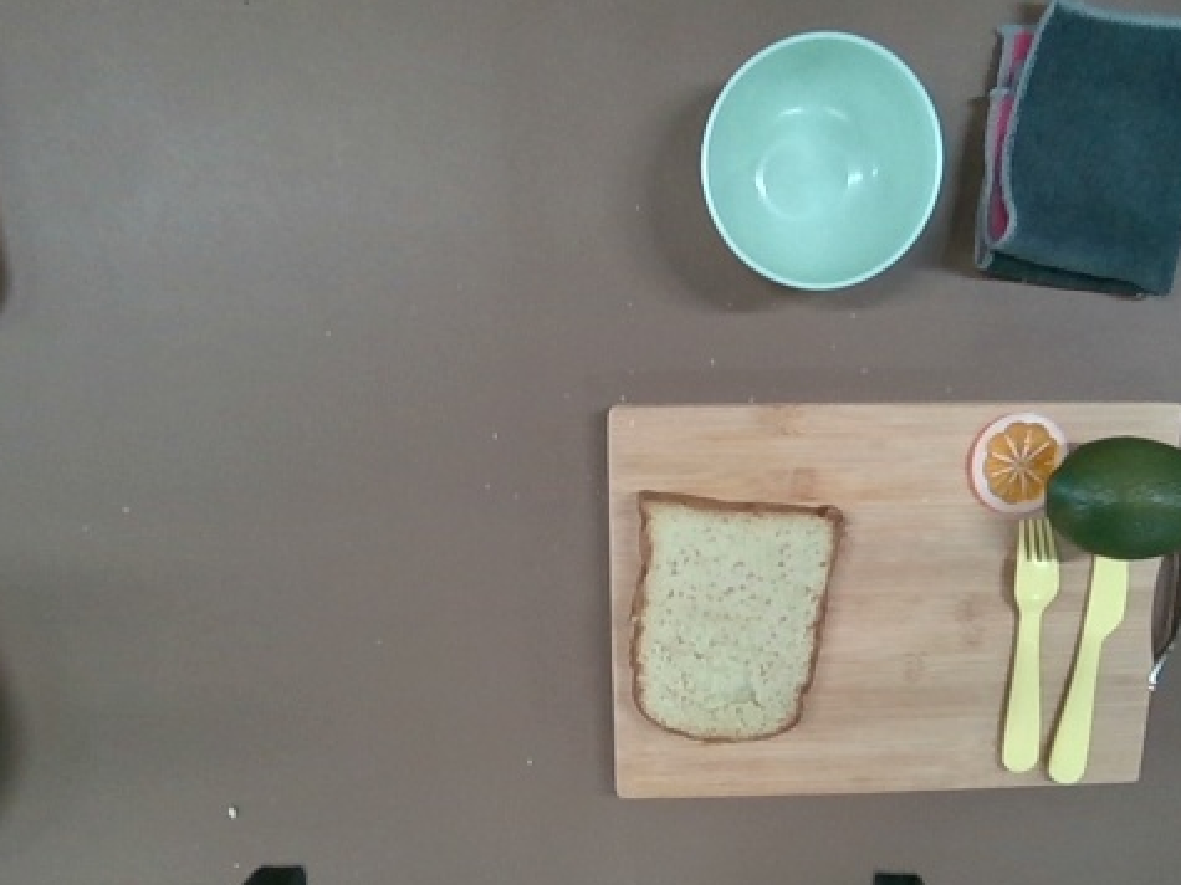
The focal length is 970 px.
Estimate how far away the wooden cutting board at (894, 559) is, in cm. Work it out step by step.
Physical size ≈ 23.5 cm
Edge pixels: (893, 406), (896, 789)
Size in the image = √((896 − 893)² + (789 − 406)²) = 383 px
Depth = focal length × physical size / size in the image = 970 × 23.5 / 383 = 59.5 cm
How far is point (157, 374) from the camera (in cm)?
53.1
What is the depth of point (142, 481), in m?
0.545
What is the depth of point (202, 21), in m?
0.491
